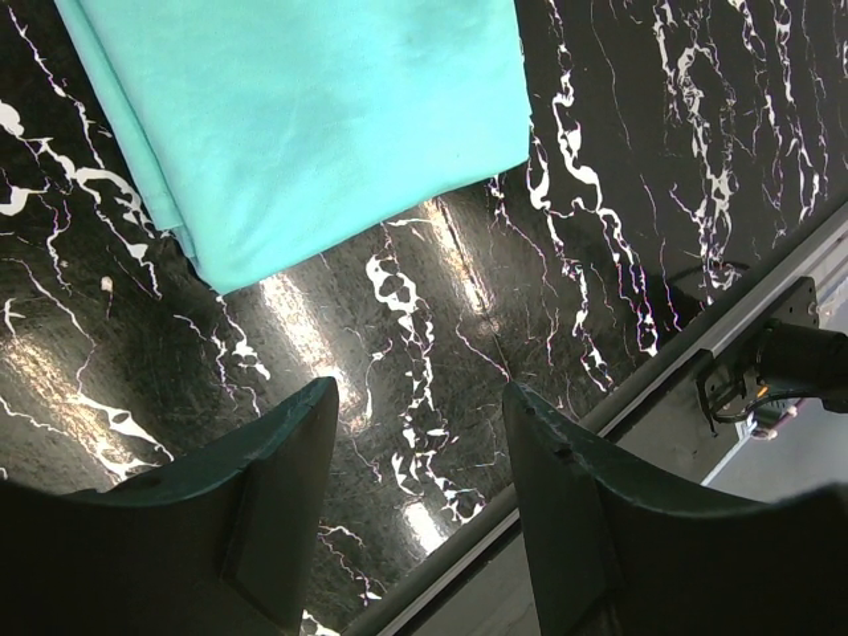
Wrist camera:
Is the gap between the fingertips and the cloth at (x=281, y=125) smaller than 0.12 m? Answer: no
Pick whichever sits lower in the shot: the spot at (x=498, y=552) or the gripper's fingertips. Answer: the spot at (x=498, y=552)
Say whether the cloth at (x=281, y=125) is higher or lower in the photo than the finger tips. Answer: higher
